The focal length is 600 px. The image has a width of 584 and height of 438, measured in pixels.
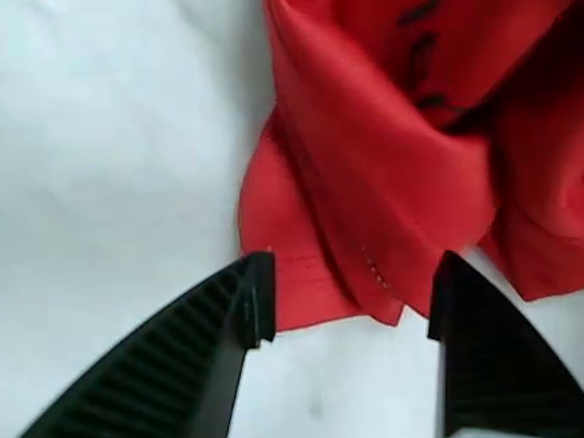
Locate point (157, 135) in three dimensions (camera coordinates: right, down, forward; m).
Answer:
(-0.036, -0.022, 0.159)

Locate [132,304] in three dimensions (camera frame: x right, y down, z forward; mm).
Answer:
(-46, 24, 175)

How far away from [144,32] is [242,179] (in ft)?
0.15

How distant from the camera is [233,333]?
113 mm

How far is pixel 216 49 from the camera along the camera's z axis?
153 millimetres

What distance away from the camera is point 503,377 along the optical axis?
0.309 ft

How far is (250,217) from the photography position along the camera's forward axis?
164mm

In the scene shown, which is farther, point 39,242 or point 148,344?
point 39,242

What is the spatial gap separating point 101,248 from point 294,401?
7.1 cm

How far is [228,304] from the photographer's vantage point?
11.5cm

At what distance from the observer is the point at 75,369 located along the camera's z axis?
18.0 centimetres

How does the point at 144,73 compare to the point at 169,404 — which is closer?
the point at 169,404

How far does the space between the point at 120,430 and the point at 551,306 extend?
4.99 inches

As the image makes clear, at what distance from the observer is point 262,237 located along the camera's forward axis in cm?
16.6

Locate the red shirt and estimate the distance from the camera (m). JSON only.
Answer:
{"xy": [437, 67], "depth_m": 0.144}

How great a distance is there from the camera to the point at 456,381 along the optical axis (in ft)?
0.31

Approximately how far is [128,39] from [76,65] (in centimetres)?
1.6
